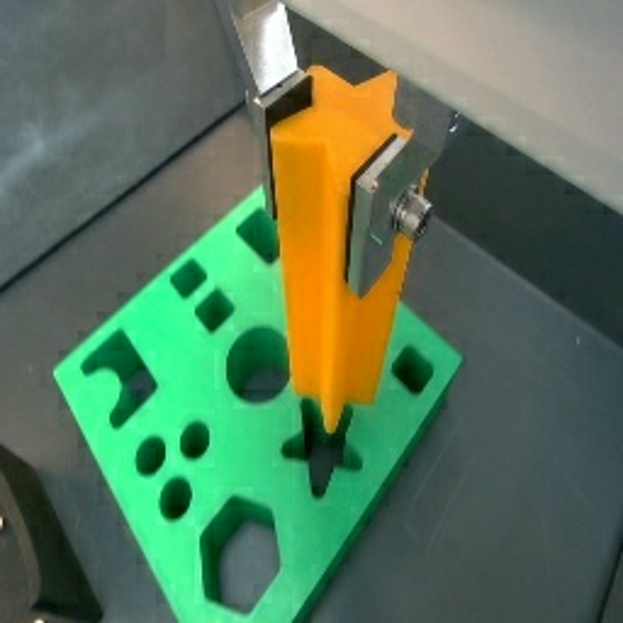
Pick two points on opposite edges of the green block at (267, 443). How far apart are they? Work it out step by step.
Real span ~ 23.4 cm
Endpoints: (112, 319), (363, 519)
Span in pixels = sqrt((363 - 112)**2 + (519 - 319)**2) = 321 px
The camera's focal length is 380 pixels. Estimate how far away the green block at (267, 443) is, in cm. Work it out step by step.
Depth = focal length * real span / span in pixels = 380 * 23.4 / 321 = 27.7 cm
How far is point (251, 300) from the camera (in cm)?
32.3
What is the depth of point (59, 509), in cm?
29.8
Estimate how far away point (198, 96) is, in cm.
50.6
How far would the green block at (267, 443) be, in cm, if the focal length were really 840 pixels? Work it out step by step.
Depth = focal length * real span / span in pixels = 840 * 23.4 / 321 = 61.2 cm
